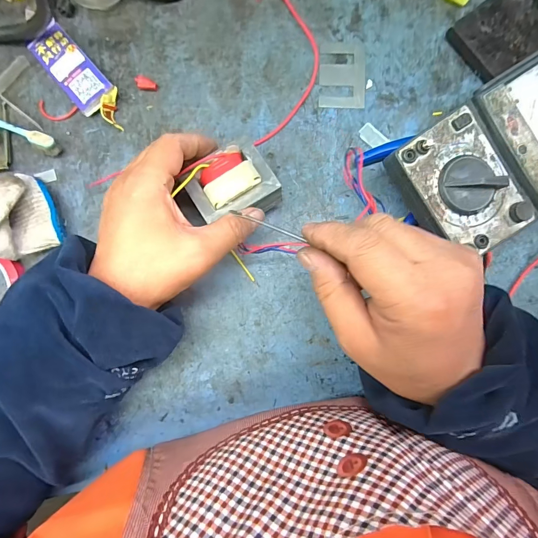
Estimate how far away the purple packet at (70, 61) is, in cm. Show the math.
Edges: (38, 37), (99, 108)
True span ≈ 8.8 cm
Span in the image = √((99 − 38)² + (108 − 37)²) = 94 px
Focal length ≈ 350 px
Depth = focal length × true span ÷ span in the image = 350 × 8.8 ÷ 94 = 32.8 cm
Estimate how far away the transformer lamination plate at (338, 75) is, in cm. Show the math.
Edges: (341, 42), (341, 108)
True span ≈ 6.4 cm
Span in the image = 108 − 42 = 66 px
Depth = focal length × true span ÷ span in the image = 350 × 6.4 ÷ 66 = 33.9 cm
